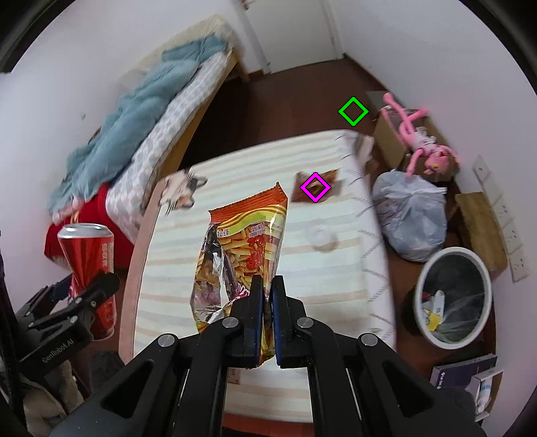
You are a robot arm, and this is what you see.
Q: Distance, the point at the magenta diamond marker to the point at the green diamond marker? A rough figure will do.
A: 114 cm
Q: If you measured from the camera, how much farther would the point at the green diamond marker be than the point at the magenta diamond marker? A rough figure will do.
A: 76 cm
